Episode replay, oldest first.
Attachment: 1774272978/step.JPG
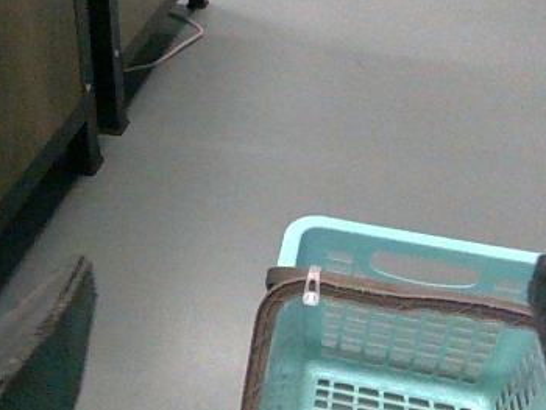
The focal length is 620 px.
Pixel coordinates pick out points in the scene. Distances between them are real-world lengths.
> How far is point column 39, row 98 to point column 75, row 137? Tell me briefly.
Around 187 mm, point to point.
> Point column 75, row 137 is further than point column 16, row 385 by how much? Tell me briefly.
By about 908 mm.
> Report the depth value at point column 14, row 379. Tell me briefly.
Roughly 74 mm from the viewpoint.
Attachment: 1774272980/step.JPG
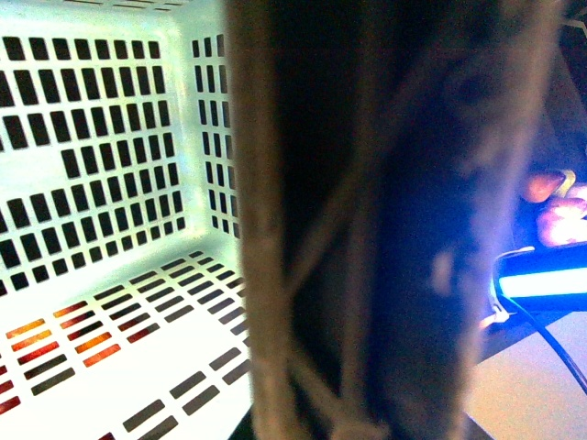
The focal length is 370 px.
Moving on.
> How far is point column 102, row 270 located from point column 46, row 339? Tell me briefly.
Straight line: 63 mm.
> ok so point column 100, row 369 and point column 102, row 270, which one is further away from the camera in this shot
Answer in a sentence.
I think point column 102, row 270.
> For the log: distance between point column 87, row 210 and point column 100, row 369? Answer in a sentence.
It's about 121 mm.
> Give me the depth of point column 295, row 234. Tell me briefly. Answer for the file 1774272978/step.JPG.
Maybe 646 mm.
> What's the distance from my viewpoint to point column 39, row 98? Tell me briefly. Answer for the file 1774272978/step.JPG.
799 mm.
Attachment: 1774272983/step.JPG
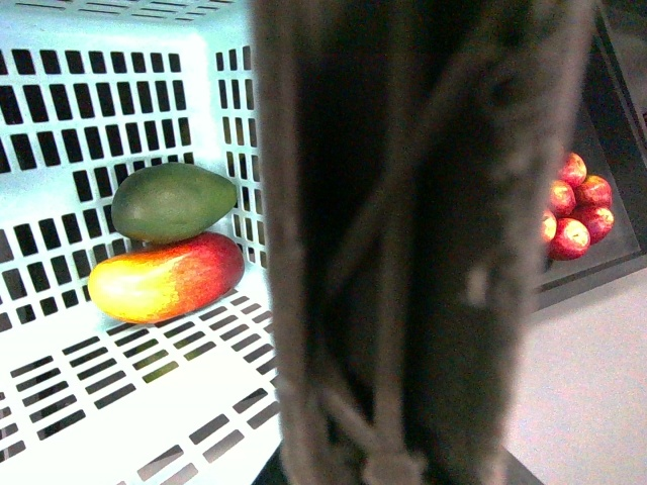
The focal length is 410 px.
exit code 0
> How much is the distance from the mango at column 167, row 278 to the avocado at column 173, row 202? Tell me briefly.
~54 mm
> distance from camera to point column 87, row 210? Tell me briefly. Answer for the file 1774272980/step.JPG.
Close to 279 mm.
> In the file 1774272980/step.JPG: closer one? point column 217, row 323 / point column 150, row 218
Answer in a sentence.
Point column 217, row 323 is closest.
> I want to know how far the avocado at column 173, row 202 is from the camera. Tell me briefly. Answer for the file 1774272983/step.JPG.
277 mm from the camera.
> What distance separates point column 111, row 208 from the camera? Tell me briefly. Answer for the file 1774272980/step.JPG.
289 mm.
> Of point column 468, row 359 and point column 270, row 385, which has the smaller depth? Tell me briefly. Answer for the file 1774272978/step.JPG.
Point column 270, row 385, by the look of it.
